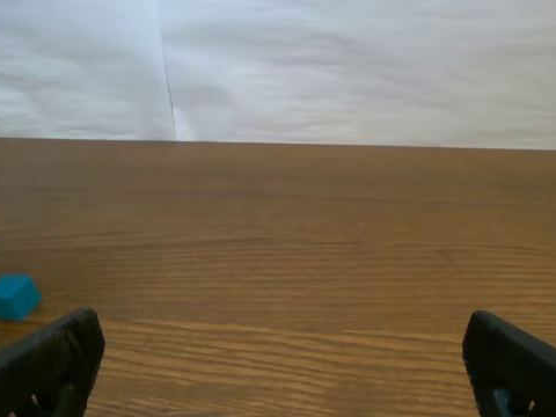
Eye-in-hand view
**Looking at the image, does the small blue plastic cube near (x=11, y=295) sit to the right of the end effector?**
no

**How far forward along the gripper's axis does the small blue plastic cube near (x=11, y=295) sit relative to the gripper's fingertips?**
16.4 centimeters

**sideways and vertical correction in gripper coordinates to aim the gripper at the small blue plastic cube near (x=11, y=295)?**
left: 22.7 centimeters and down: 13.5 centimeters

